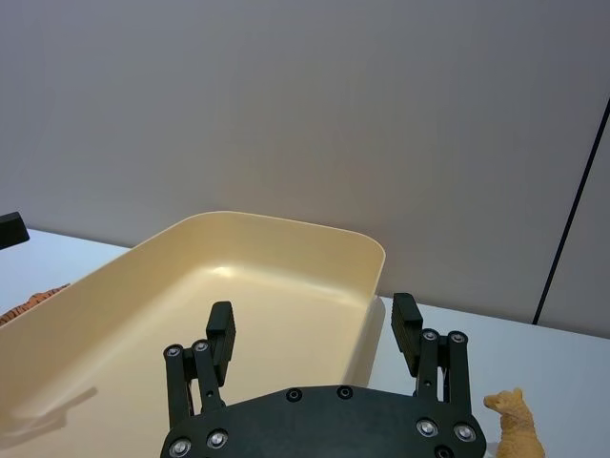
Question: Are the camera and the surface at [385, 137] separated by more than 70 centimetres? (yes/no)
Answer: no

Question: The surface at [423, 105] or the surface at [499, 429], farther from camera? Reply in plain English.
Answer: Comparing the surface at [423, 105] with the surface at [499, 429], the object at greater depth is the surface at [423, 105].

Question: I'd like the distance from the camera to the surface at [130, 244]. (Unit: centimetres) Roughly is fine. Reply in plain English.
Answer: Measured from the camera, the surface at [130, 244] is 55 centimetres away.

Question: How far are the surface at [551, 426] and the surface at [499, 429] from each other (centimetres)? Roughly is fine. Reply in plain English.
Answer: The surface at [499, 429] lies at a distance from the surface at [551, 426] of about 4 centimetres.

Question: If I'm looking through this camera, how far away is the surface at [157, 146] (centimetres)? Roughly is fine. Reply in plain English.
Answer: The surface at [157, 146] has a depth from the camera of 46 centimetres.

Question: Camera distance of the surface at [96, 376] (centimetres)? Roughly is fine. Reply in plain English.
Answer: The camera sees the surface at [96, 376] at a depth of 33 centimetres.

